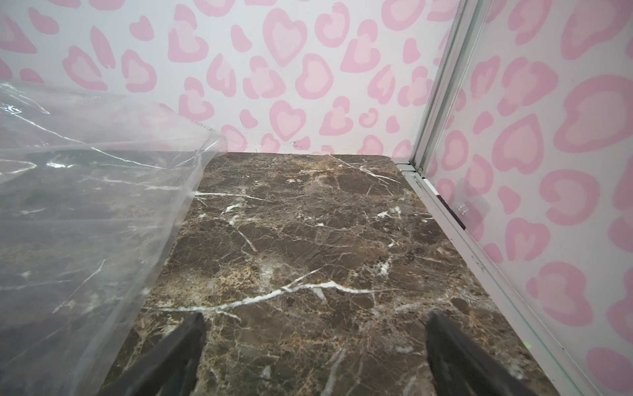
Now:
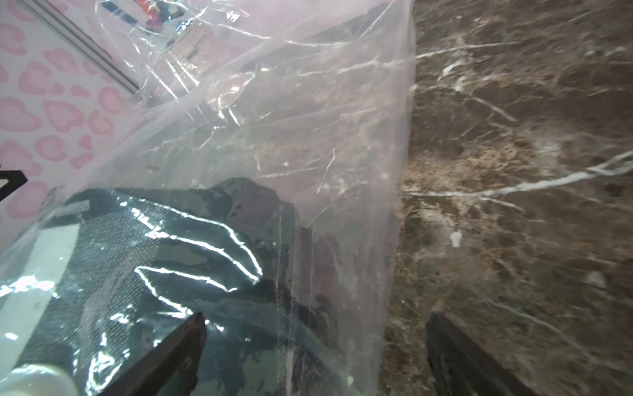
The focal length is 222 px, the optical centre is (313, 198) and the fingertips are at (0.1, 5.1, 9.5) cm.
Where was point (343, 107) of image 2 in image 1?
[136, 220]
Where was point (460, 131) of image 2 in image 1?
[221, 254]
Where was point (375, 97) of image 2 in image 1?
[168, 217]
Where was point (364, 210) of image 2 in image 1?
[105, 330]
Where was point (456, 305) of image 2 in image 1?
out of view
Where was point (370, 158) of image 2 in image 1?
[138, 273]
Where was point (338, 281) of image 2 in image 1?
out of view
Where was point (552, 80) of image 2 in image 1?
[280, 228]
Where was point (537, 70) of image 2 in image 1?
[275, 220]
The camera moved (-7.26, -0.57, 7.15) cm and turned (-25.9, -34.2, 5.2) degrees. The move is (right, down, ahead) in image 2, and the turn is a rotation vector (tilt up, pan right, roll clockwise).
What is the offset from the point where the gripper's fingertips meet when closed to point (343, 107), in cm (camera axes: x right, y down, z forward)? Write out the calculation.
Match in image 1: (136, 220)
Lens distortion: small
With the camera's turn undone = (136, 220) rotated by (25.9, 34.2, -5.2) degrees = (292, 128)
Shift in x = 292 - 343 = -51 px
Pixels from centre = 292 - 313 = -21 px
Depth = (focal length * move right - pixels from centre * move ahead) / shift = (222 * (-7.26) - (-21) * 7.15) / (-51) = (-1611.72 - (-150.15)) / (-51) = -1461.57 / (-51) = 28.7 cm
Right of the camera ≈ 3.9 cm
Down from the camera ≈ -11.0 cm
Offset = (right, down, depth) - fingertips = (3.9, -11.0, 28.7) - (0.1, 5.1, 9.5) = (3.8, -16.1, 19.2) cm
Would the fingertips close on that exact spot? no
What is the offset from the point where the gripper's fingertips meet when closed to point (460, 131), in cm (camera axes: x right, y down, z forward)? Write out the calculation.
Match in image 1: (221, 254)
Lens distortion: small
With the camera's turn undone = (221, 254) rotated by (25.9, 34.2, -5.2) degrees = (362, 150)
Shift in x = 362 - 460 = -98 px
Pixels from centre = 362 - 313 = 49 px
Depth = (focal length * move right - pixels from centre * move ahead) / shift = (222 * (-7.26) - 49 * 7.15) / (-98) = (-1611.72 - 350.35) / (-98) = -1962.07 / (-98) = 20.0 cm
Right of the camera ≈ 13.3 cm
Down from the camera ≈ -5.7 cm
Offset = (right, down, depth) - fingertips = (13.3, -5.7, 20.0) - (0.1, 5.1, 9.5) = (13.2, -10.8, 10.5) cm
Would the fingertips close on that exact spot? no
